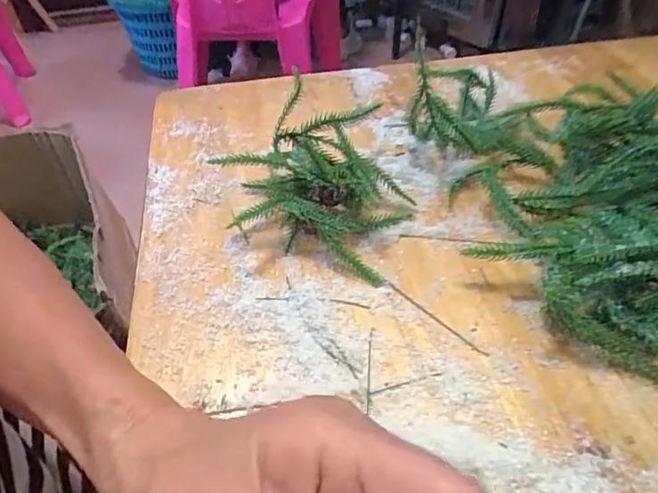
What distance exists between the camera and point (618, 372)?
294mm

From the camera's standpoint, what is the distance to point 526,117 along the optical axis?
0.440 m

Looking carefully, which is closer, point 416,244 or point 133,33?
point 416,244

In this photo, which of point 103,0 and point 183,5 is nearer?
point 183,5

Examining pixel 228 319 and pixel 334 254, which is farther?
pixel 334 254

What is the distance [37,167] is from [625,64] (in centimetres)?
96.2

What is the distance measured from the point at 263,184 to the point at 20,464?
246 millimetres

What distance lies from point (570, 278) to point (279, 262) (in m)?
0.184

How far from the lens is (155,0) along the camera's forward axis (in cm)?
175.8

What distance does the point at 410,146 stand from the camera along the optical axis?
43.8 cm

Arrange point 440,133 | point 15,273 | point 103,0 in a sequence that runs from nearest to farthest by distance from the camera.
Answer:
point 15,273
point 440,133
point 103,0

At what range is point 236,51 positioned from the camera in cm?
171.2

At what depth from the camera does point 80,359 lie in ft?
0.646

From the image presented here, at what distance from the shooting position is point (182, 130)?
46.7 centimetres

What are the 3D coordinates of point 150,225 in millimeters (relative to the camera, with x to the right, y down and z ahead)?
(-139, -16, 377)

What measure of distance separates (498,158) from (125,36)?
2.094 metres

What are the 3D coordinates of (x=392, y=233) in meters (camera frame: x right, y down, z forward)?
(0.046, -0.009, 0.367)

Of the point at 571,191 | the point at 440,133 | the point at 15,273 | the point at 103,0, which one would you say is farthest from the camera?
the point at 103,0

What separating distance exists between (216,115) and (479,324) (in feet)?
1.067

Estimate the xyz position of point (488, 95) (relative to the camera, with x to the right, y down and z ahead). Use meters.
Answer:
(0.142, -0.135, 0.454)

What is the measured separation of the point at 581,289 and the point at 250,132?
1.005ft

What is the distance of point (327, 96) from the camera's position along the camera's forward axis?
1.678ft

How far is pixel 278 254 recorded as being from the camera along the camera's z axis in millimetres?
357
